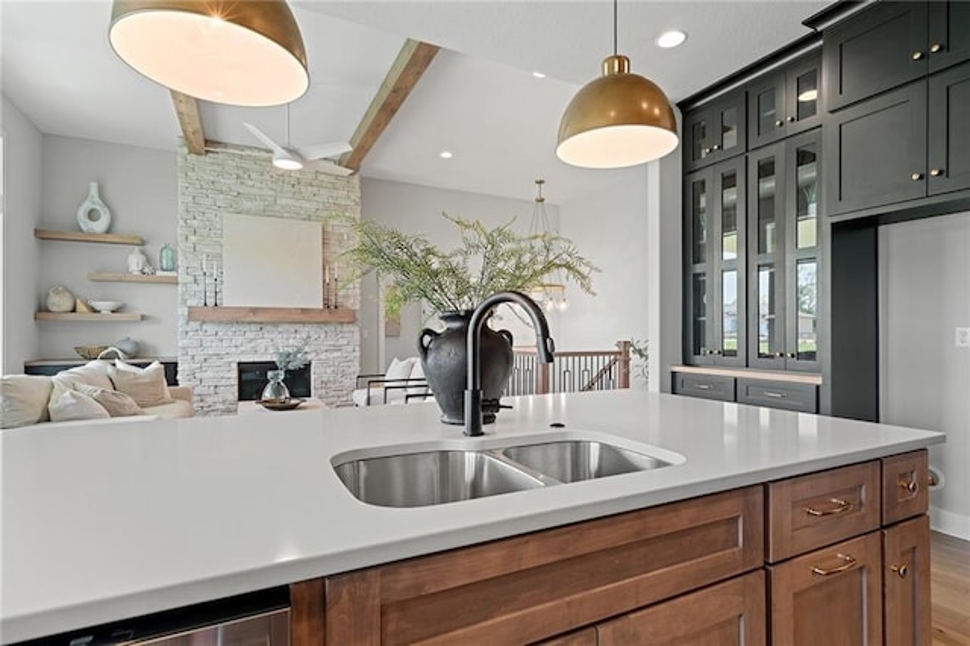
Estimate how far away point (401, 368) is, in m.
5.816
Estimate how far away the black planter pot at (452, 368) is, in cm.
147.8
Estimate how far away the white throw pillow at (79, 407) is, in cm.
321.1
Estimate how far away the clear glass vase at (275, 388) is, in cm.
439.8
